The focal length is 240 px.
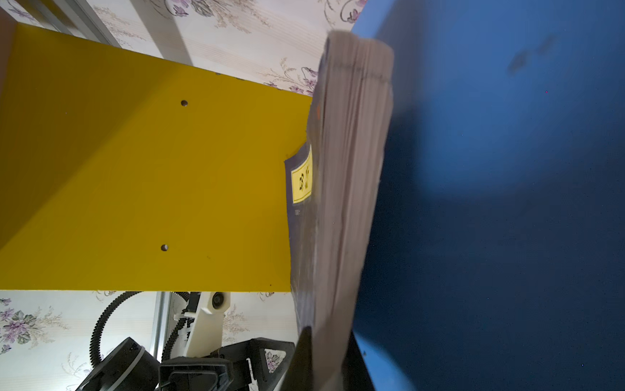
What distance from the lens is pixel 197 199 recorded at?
0.777 feet

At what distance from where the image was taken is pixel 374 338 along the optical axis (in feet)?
0.35

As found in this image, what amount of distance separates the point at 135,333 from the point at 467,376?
799mm

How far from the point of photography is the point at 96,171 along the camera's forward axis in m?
0.22

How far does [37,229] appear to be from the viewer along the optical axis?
20.5 centimetres

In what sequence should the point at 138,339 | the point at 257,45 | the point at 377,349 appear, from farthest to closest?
1. the point at 138,339
2. the point at 257,45
3. the point at 377,349

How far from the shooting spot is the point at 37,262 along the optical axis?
0.665 ft

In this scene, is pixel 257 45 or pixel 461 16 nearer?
pixel 461 16

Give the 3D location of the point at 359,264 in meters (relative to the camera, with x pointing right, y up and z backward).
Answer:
(0.014, -0.019, -0.071)

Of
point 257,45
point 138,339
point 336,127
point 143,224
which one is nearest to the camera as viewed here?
point 336,127

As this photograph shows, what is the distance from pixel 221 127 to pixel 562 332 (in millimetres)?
261

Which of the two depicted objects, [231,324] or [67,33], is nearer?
[67,33]

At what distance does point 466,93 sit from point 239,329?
77.4 cm

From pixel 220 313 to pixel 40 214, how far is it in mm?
201

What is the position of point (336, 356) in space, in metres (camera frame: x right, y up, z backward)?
(0.007, -0.044, -0.069)

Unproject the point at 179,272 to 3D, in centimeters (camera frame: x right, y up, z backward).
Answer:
(-12.2, -6.7, -22.8)

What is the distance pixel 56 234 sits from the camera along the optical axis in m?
0.21

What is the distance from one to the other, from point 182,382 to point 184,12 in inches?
15.11

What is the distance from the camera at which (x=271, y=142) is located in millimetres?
259

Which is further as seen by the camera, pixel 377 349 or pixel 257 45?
pixel 257 45

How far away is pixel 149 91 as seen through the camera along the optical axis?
0.23 m

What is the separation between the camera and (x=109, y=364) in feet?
0.94
